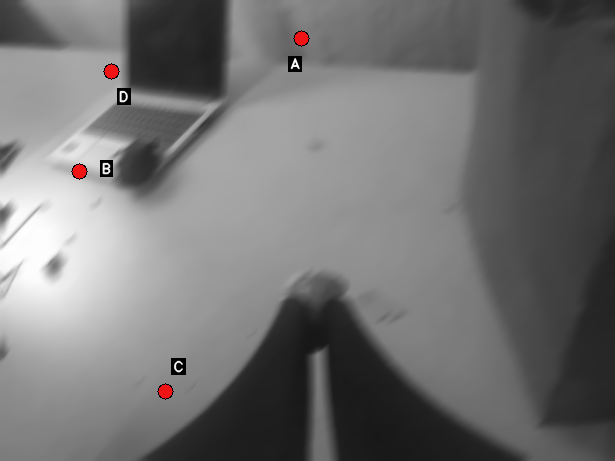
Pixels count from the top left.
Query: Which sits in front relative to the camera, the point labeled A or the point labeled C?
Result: point labeled C
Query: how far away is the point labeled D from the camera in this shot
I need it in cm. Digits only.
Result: 105.9
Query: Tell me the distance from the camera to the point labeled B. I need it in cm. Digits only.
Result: 79.2
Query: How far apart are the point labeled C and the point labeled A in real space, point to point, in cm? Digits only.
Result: 73.3
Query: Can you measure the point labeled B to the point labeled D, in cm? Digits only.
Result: 36.5
